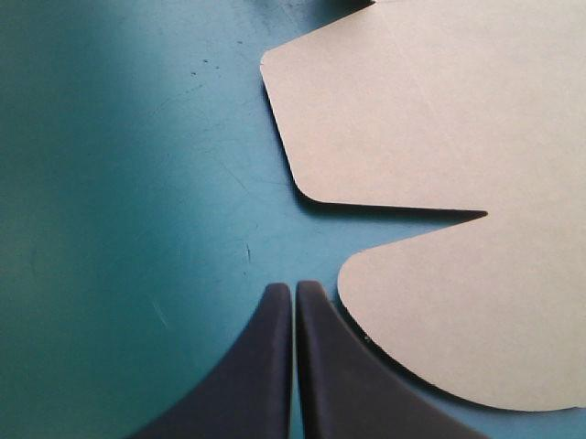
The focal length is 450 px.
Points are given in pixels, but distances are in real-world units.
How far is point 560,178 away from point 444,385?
0.142 meters

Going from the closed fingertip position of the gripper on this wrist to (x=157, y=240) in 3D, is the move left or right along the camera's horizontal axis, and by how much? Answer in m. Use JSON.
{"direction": "left", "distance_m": 0.074}

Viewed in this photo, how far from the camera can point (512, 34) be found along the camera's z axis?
0.327 metres

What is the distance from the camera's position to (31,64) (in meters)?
0.317

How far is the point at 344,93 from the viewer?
0.990 feet

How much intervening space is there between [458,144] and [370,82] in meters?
0.072

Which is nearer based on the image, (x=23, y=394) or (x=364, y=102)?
(x=23, y=394)

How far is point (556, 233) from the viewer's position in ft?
0.822

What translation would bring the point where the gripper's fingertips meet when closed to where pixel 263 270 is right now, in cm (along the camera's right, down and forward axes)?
(-1.6, 0.8, 12.3)

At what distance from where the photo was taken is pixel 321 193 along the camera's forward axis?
10.43 inches

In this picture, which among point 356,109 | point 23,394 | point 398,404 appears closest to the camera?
point 398,404

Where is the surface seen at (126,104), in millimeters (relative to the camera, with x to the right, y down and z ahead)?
(-107, -61, 300)

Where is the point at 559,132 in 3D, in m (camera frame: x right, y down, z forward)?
(0.168, -0.040, 0.284)

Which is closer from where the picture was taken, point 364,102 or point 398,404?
point 398,404

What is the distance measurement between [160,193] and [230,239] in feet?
0.170

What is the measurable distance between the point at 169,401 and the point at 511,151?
236 millimetres

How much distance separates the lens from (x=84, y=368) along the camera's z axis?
8.66 inches

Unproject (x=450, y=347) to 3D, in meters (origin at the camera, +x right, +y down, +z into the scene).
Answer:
(0.078, 0.074, 0.222)

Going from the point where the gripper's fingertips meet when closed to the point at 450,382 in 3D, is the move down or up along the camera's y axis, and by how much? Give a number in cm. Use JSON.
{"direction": "down", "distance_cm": 5.6}

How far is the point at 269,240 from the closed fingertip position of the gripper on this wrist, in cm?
13.3

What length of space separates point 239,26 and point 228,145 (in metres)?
0.108

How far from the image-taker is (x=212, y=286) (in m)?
0.239

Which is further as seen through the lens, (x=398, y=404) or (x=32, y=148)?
(x=32, y=148)

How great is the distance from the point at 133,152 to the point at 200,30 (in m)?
0.113

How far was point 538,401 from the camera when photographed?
8.25 inches

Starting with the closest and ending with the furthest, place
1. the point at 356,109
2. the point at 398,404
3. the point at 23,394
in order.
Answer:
the point at 398,404
the point at 23,394
the point at 356,109

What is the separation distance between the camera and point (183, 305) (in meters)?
0.234
